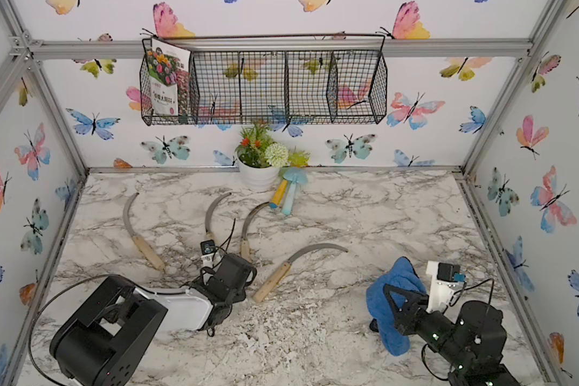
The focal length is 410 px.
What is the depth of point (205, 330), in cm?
70.4
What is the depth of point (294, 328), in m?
0.918
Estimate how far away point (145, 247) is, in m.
1.042
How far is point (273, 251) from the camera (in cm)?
105.2
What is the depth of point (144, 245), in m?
1.050
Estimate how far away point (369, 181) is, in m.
1.209
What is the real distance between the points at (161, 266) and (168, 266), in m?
0.019
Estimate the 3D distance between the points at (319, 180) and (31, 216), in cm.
78.6
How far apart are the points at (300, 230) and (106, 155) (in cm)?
63.3
